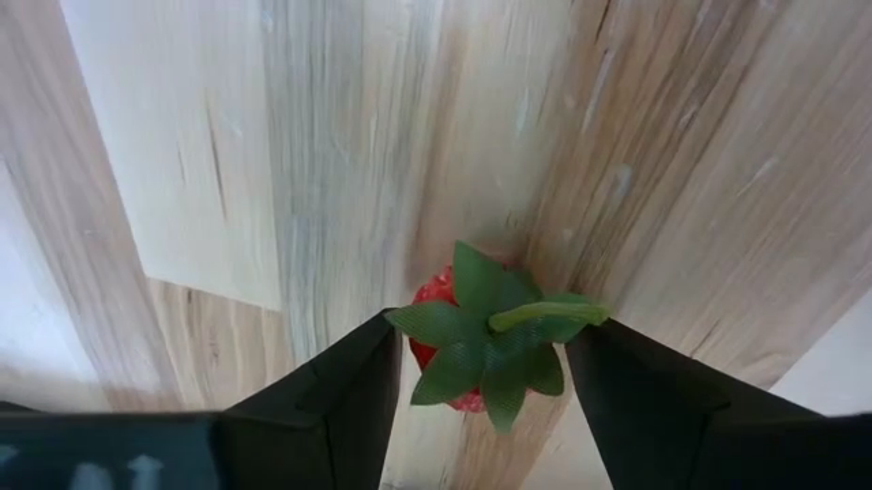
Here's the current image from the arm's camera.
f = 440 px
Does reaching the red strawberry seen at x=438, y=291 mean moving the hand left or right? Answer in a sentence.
With respect to the fingers, the red strawberry seen at x=438, y=291 is located on the left.
